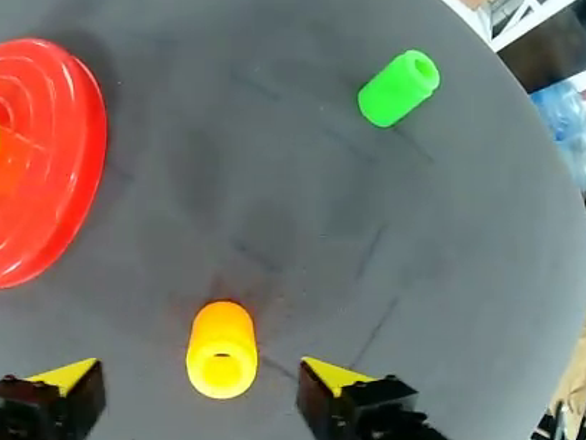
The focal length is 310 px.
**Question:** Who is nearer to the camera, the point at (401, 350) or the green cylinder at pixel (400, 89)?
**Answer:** The green cylinder at pixel (400, 89)

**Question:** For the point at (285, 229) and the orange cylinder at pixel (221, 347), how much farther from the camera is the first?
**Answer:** Approximately 56 mm

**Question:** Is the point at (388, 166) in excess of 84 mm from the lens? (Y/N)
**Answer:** Y

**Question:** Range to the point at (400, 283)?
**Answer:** Approximately 176 mm

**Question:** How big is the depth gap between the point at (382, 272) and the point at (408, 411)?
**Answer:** Approximately 106 mm

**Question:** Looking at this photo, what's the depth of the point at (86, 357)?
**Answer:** Approximately 133 mm

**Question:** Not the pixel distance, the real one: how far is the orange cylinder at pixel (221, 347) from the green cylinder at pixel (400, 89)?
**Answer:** Approximately 147 mm

